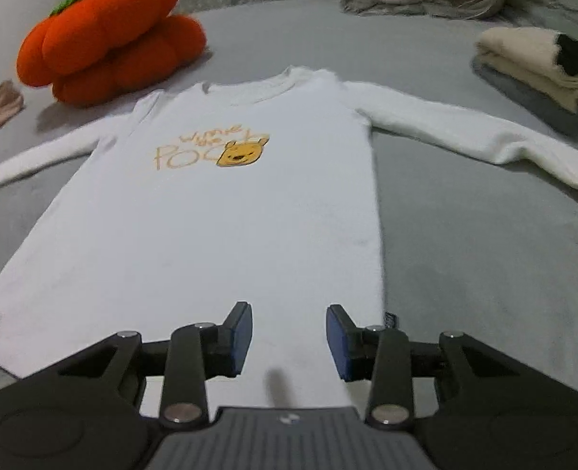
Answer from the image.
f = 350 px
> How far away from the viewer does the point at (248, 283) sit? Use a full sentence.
In this image, the depth of the point at (248, 283) is roughly 8.8 in.
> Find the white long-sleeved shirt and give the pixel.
(207, 233)
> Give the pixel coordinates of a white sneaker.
I can't spot any white sneaker.
